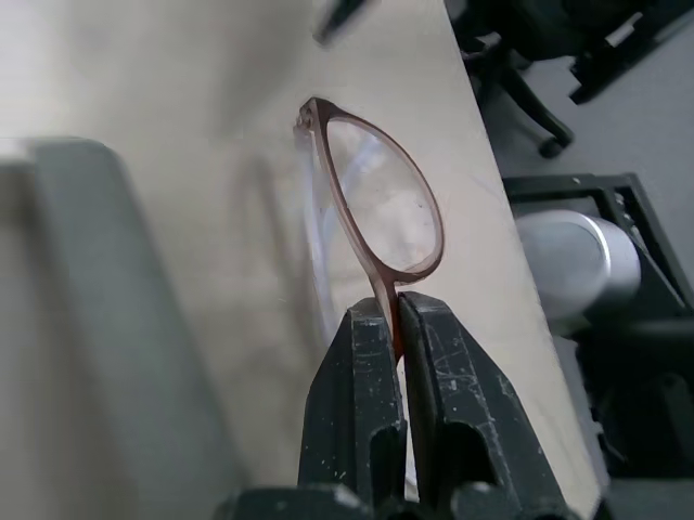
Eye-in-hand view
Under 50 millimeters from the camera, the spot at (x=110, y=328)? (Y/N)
N

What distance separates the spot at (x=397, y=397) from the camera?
~66 millimeters

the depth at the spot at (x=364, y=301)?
~101 millimeters

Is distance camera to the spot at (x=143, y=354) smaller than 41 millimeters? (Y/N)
N

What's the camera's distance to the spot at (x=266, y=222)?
~131 millimeters

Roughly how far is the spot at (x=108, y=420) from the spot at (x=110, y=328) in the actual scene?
~19 millimeters

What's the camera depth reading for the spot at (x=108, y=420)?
~86 millimeters

